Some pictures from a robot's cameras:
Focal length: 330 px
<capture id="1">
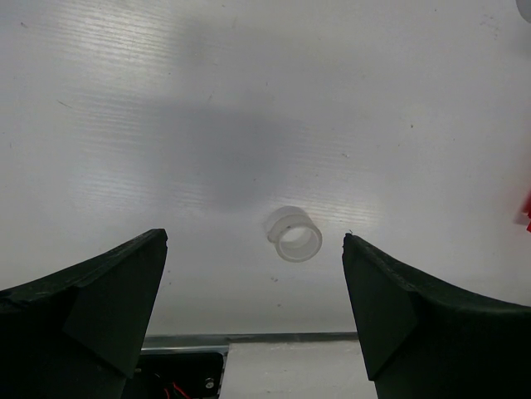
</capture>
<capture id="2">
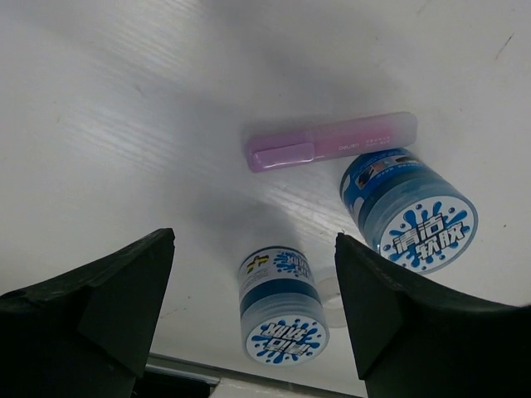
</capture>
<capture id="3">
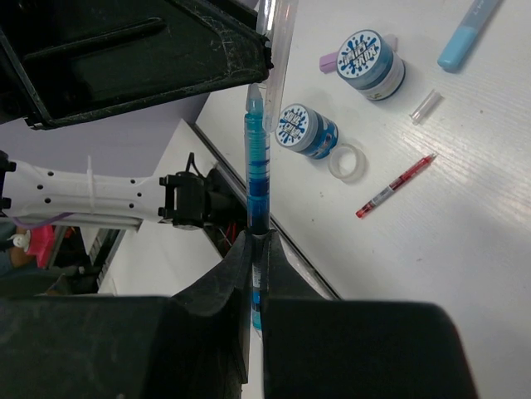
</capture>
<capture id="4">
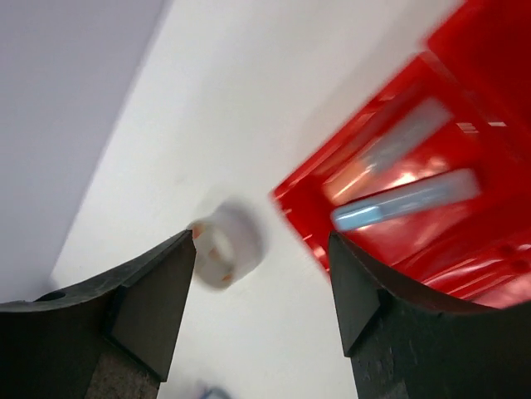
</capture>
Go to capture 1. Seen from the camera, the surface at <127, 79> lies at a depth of 26.1 cm.
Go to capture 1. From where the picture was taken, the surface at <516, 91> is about 34.5 cm away.
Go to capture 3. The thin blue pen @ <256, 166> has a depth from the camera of 12.2 cm.
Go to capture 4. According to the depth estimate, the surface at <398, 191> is 26.2 cm from the camera.
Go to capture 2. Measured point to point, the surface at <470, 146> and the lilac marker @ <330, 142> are 11.6 cm apart.
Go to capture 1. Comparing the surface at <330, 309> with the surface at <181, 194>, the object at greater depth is the surface at <330, 309>.
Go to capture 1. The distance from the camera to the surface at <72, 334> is 7.8 cm.
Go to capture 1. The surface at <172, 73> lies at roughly 26.7 cm from the camera.
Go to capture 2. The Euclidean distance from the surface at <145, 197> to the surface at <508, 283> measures 36.5 cm.
